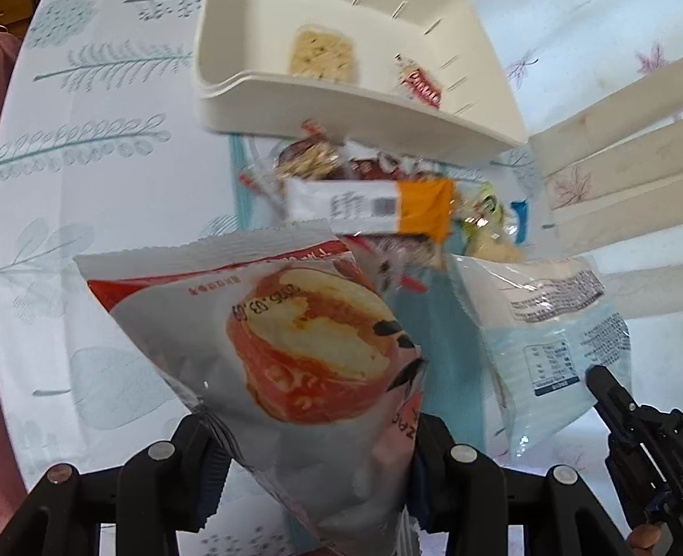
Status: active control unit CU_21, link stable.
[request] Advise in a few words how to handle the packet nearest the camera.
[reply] Grip gently to avoid crushing it.
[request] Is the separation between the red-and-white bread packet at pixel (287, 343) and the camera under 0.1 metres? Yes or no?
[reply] yes
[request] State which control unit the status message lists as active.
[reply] The active control unit is CU_21.
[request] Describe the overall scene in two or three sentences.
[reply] Black gripper fingers are around a large red-and-white food packet above a table with a leaf-print covering. Several smaller wrapped snacks and a pale blue packet lie beyond it. A white open container at the top holds a couple of small items.
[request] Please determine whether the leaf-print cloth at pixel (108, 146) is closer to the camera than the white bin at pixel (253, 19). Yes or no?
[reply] yes
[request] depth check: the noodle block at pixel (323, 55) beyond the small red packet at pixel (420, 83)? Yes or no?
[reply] no
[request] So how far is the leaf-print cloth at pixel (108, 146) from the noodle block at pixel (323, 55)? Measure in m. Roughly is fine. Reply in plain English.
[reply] Measured point to point, the leaf-print cloth at pixel (108, 146) and the noodle block at pixel (323, 55) are 0.21 metres apart.
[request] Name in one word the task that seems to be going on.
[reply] Sorting
